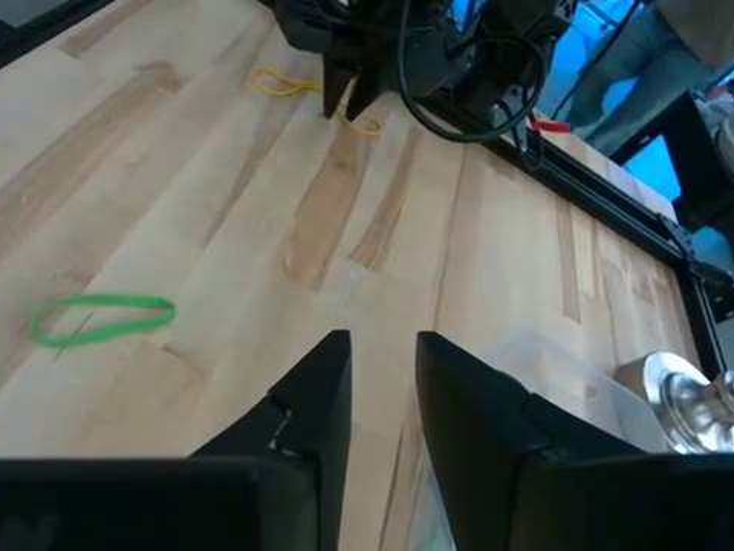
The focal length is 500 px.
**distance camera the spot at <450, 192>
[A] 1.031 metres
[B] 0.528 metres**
[B] 0.528 metres

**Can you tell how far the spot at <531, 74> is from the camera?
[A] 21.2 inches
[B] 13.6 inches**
[A] 21.2 inches

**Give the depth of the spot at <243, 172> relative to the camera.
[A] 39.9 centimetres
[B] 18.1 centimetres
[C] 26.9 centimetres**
[A] 39.9 centimetres

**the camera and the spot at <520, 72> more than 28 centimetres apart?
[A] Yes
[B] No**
[A] Yes

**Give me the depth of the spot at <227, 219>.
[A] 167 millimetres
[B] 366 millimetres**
[B] 366 millimetres

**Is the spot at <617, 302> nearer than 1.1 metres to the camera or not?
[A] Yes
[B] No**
[A] Yes

